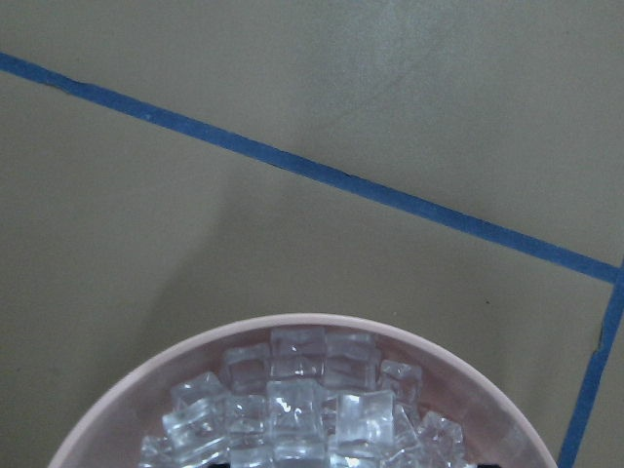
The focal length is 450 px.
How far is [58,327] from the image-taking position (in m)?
0.252

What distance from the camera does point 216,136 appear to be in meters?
0.257

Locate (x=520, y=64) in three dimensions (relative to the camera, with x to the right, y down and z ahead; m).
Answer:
(0.120, -0.097, 0.261)

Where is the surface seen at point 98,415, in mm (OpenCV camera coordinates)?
(-75, 64, 157)

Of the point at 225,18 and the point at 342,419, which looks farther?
the point at 225,18

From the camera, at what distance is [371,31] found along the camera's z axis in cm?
26.0

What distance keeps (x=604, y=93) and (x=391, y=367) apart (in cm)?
20.4

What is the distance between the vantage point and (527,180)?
0.259 m

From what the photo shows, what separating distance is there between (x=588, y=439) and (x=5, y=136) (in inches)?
14.70

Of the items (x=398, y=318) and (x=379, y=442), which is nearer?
(x=379, y=442)

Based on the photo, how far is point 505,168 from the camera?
259 mm

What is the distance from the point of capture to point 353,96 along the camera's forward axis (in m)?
0.259

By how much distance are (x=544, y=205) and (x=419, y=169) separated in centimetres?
7.5

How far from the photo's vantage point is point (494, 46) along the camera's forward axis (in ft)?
0.855

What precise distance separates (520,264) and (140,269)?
215 millimetres

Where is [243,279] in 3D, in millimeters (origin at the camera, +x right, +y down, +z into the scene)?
(-40, 27, 255)

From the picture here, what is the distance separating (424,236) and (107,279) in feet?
0.593

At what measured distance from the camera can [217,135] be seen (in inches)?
10.11

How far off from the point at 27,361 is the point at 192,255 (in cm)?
10.9

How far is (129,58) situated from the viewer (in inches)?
10.13
